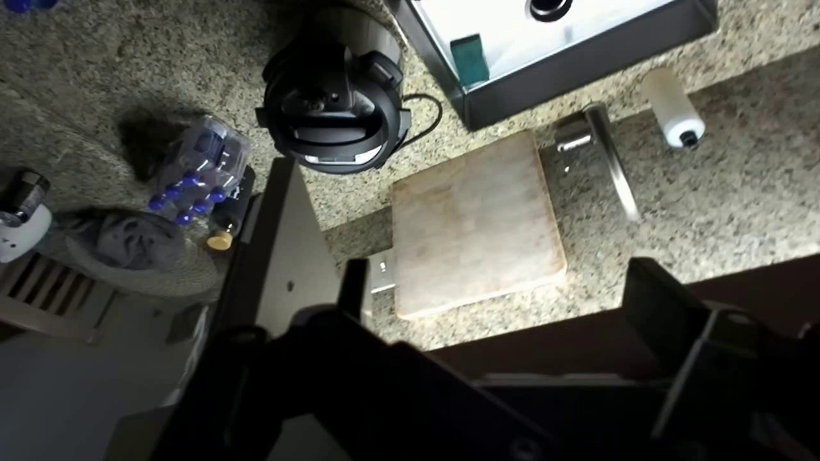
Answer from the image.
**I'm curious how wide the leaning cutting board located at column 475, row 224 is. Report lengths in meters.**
about 0.374 m

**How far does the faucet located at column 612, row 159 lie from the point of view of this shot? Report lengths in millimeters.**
about 730 mm

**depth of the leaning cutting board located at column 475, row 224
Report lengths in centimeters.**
about 101.6 cm

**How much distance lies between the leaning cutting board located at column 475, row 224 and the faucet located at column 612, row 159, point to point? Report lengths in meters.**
about 0.348 m

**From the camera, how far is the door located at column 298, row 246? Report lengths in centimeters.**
about 35.7 cm

